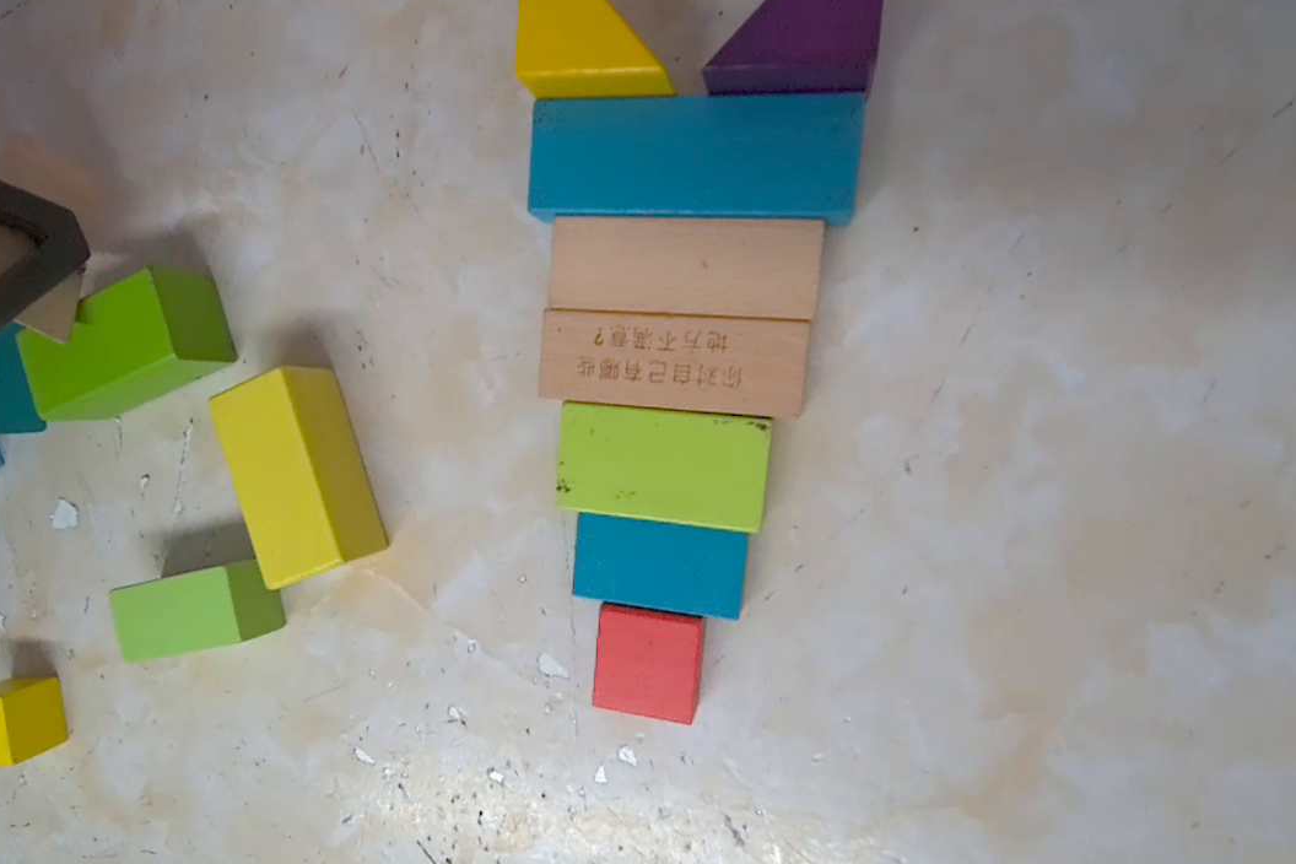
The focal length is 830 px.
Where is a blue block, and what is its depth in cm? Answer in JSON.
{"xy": [697, 154], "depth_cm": 22.2}
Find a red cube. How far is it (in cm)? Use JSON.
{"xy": [648, 644], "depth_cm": 24.1}
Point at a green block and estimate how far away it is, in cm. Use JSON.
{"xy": [648, 465], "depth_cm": 23.6}
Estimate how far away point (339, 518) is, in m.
0.26
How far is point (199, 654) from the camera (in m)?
0.31
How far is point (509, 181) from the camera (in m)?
0.26
